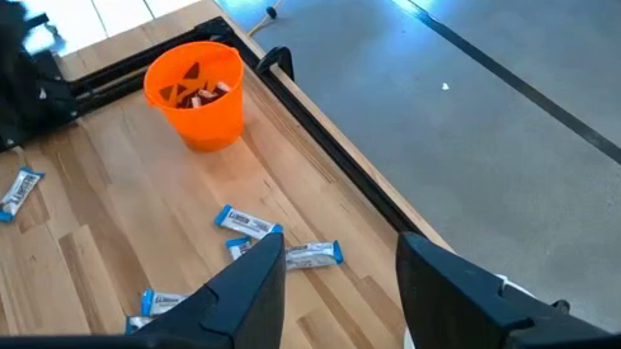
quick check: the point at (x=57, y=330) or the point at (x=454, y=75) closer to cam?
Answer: the point at (x=57, y=330)
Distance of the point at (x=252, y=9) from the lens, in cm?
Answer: 235.5 cm
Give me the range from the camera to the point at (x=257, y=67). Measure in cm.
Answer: 74.4 cm
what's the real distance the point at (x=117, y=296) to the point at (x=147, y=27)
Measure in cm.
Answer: 58.1 cm
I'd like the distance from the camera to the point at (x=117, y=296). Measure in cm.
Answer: 54.1 cm
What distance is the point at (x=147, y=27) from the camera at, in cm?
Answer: 86.7 cm
